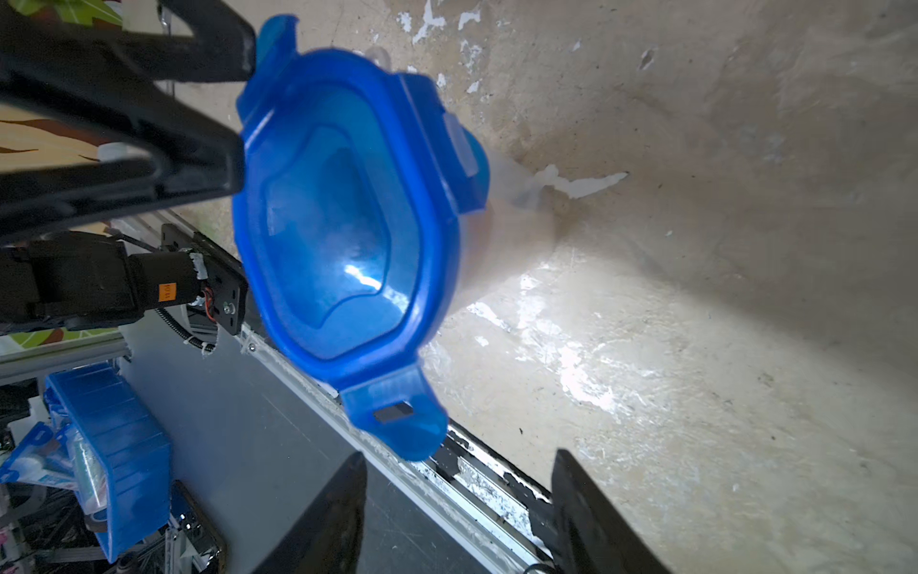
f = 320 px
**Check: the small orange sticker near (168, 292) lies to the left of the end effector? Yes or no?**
yes

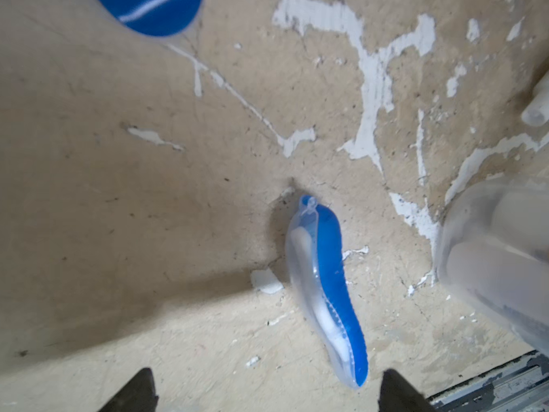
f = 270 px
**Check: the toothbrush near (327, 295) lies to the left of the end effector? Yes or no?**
no

